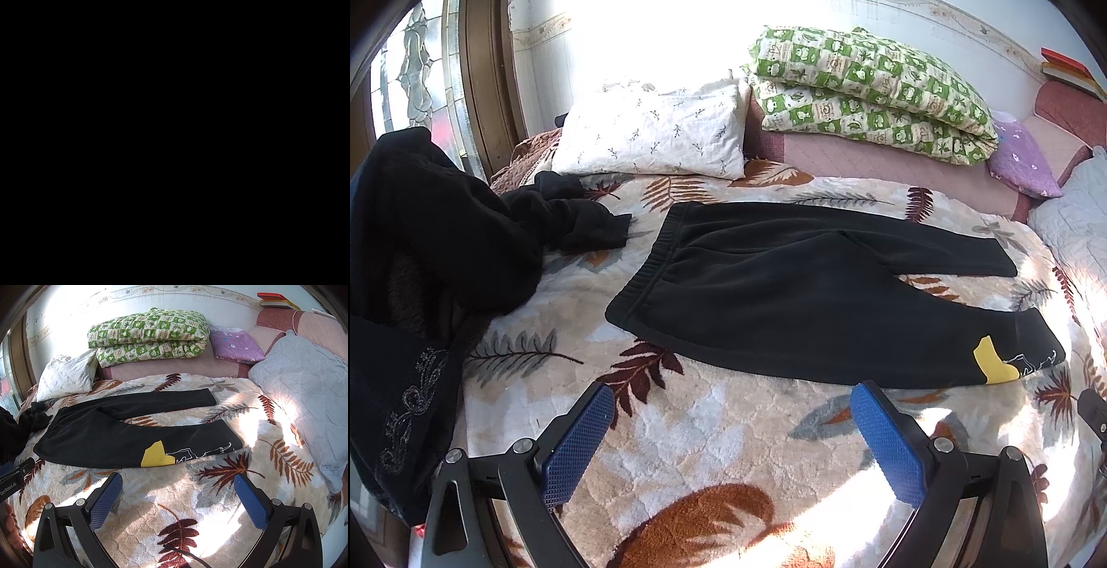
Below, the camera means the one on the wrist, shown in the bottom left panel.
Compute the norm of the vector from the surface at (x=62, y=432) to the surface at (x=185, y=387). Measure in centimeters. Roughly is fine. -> approx. 45cm
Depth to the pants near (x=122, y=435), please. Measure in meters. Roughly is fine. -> approx. 0.29m
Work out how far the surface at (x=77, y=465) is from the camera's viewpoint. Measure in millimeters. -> approx. 226mm
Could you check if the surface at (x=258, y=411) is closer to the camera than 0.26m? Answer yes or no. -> no
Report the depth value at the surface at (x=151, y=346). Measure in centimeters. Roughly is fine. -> approx. 45cm
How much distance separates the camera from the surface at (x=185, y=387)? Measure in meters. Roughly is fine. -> approx. 0.49m
